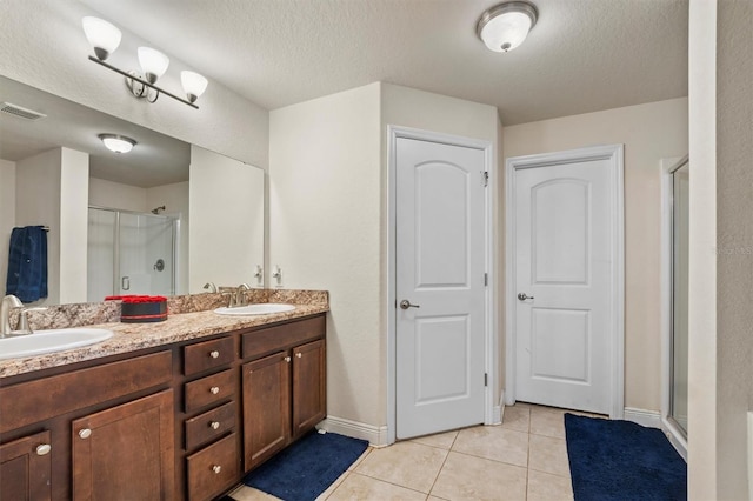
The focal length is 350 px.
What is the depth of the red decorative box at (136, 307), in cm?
171.6
